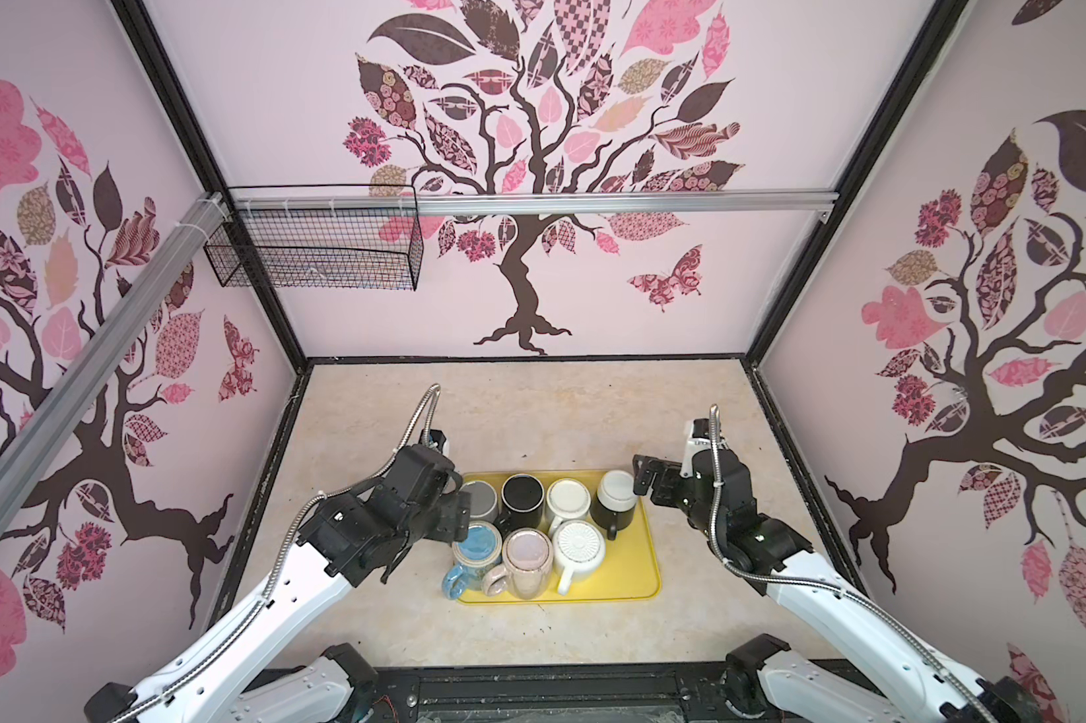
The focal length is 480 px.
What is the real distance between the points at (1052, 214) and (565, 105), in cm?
68.5
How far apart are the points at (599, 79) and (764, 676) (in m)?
0.94
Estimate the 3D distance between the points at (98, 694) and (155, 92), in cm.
85.1
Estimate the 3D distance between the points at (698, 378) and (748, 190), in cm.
44.4
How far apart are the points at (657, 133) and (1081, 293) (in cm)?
62.3
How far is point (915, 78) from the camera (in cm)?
77.4
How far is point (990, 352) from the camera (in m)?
0.67
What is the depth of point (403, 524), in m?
0.54
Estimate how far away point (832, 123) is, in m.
0.87
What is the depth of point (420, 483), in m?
0.53
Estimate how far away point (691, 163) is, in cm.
91.5
